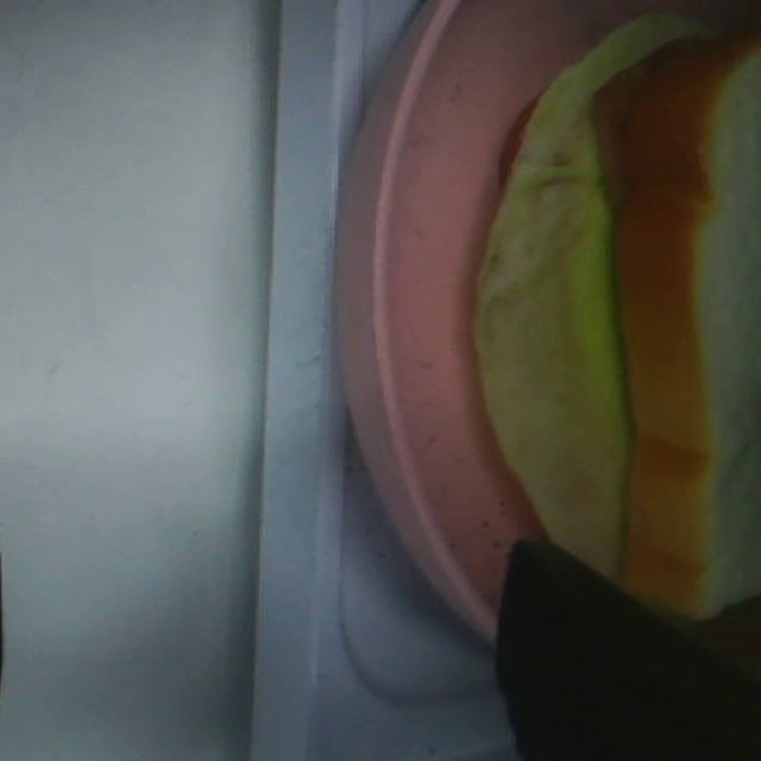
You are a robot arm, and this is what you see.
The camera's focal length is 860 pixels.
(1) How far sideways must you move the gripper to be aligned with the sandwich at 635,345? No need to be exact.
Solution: 9 centimetres to the right
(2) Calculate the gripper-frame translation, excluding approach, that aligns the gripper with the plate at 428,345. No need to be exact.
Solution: 4 centimetres to the right, 1 centimetre up
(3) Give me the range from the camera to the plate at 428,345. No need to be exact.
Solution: 20 centimetres
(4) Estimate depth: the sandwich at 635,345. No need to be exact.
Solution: 19 centimetres
